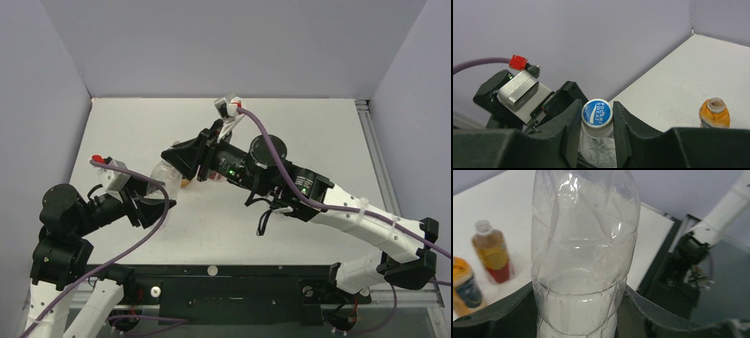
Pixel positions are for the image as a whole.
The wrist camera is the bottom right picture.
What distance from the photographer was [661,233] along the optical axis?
29.62 inches

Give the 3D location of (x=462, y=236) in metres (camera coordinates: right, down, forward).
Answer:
(-0.419, -0.052, 0.548)

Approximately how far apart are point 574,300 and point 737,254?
33.68 inches

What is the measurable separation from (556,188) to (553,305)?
5.6cm

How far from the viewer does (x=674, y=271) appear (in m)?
0.629

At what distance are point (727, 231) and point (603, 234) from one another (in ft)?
2.865

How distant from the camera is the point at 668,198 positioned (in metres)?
0.833

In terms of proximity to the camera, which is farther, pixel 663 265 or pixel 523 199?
pixel 523 199

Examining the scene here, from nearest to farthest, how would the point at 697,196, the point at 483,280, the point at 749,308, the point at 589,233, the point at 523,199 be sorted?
the point at 589,233
the point at 483,280
the point at 749,308
the point at 523,199
the point at 697,196

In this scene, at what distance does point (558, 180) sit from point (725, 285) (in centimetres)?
72.6

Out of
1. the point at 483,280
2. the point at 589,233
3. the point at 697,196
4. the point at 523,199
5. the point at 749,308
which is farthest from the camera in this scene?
the point at 697,196

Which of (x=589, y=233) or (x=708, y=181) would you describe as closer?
(x=589, y=233)

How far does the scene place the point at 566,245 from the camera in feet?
0.283

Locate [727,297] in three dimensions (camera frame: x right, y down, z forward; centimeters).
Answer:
(39.4, 13.6, 62.9)

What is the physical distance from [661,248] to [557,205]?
2.157 feet

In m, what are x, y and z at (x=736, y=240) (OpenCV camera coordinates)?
(0.534, -0.052, 0.808)

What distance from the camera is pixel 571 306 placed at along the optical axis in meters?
0.092

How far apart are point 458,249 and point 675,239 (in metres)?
0.722

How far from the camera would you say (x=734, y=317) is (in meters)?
0.585

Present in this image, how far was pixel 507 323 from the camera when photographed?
7.6 cm

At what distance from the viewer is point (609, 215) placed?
8.7 centimetres

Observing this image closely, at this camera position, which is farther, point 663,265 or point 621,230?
point 663,265

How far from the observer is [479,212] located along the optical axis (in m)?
0.624
